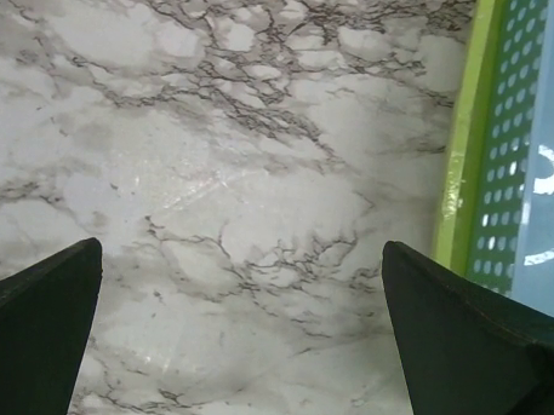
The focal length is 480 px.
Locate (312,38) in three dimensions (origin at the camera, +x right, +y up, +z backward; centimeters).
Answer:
(2.5, 12.3, -34.2)

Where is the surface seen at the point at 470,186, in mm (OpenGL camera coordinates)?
(135, 15, -334)

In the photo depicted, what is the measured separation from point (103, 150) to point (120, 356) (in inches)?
5.71

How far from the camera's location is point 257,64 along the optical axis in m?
0.34

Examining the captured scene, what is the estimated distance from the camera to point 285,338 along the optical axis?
331 mm

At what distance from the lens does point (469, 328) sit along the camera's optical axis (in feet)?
0.29

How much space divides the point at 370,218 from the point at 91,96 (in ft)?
0.72

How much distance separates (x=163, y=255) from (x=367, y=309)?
14.7 cm

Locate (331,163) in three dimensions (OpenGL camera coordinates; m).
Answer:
(0.038, 0.031, -0.337)

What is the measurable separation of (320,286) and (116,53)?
22.2 centimetres

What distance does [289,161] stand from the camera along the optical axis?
1.106 ft

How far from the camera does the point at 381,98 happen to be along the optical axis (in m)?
0.34

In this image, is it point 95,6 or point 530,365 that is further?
point 95,6

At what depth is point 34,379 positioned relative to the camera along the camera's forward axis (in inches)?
4.10

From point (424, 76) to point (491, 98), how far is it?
48mm

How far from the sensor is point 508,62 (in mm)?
309

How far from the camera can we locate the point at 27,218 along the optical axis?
331mm

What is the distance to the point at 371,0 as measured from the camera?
34.4 cm

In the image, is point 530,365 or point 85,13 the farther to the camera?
point 85,13

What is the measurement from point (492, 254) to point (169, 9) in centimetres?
27.6
